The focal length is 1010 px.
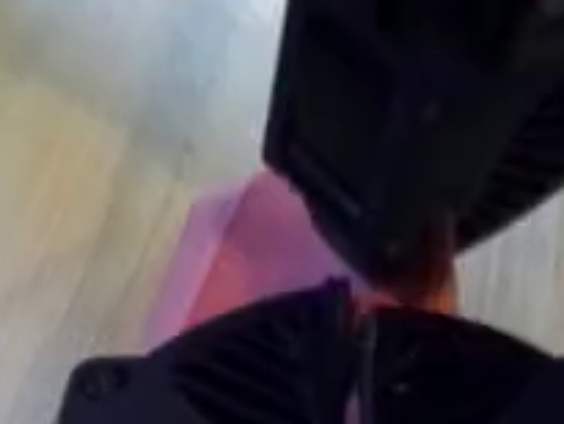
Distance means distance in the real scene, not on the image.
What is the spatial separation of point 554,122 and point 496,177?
1.6 centimetres

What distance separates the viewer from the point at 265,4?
37.8 cm

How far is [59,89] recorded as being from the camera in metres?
0.355

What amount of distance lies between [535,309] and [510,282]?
0.012 m

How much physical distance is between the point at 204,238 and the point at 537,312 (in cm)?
11.6

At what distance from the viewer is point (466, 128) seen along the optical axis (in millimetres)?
171

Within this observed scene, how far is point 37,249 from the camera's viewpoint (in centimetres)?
33.0

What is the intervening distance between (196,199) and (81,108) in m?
0.054

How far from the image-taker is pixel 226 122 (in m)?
0.356

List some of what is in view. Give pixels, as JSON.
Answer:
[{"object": "pink-red bag", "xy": [251, 249]}]

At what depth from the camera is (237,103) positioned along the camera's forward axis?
35.9 cm

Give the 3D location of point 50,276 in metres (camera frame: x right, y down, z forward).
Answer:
(-0.073, 0.021, 0.326)

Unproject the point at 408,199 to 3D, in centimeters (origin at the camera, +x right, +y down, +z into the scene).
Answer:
(2.3, -0.2, 18.2)

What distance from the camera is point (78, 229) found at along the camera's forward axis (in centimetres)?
33.4

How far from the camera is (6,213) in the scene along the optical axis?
0.334 meters
